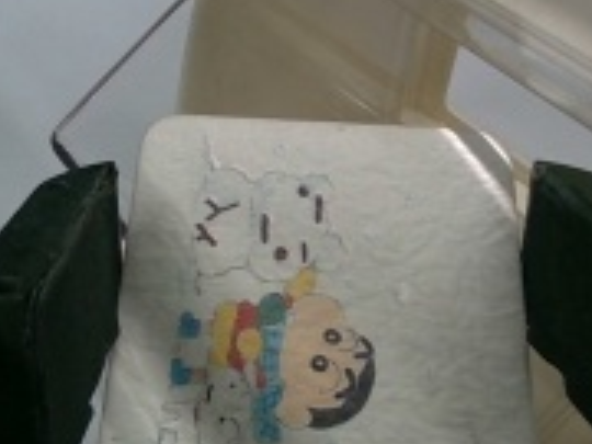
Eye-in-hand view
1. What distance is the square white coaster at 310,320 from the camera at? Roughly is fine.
9 cm
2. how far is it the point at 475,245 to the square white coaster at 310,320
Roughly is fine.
2 cm
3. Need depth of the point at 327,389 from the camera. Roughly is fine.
9 cm
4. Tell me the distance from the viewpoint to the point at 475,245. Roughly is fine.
9 cm
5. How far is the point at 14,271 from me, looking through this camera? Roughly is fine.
7 cm
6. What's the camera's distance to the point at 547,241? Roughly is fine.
9 cm
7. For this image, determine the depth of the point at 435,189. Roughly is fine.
10 cm
